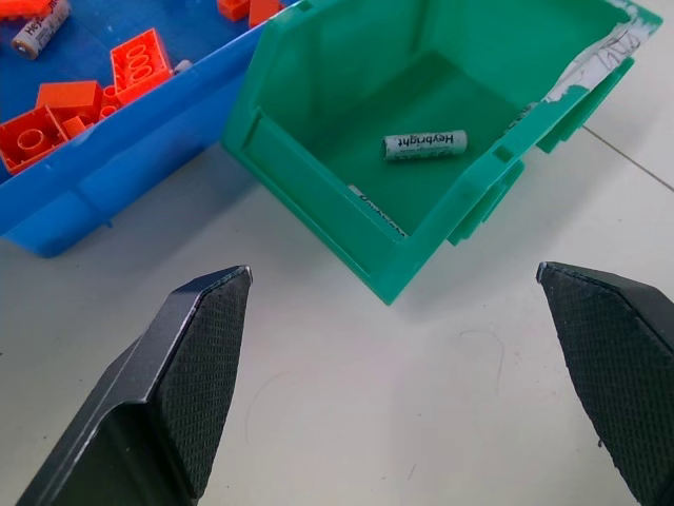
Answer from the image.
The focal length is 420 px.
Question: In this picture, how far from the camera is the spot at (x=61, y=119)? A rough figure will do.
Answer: ~0.23 m

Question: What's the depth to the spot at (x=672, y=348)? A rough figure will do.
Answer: ~0.06 m

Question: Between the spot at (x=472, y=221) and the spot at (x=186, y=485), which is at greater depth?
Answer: the spot at (x=472, y=221)

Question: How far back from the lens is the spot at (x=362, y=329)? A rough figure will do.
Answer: ~0.20 m

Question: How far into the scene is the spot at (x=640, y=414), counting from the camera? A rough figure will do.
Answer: ~0.07 m

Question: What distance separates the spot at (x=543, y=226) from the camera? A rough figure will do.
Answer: ~0.24 m

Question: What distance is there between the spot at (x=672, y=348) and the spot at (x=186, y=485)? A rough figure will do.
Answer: ~0.08 m

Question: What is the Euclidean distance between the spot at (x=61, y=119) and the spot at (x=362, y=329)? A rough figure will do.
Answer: ~0.20 m

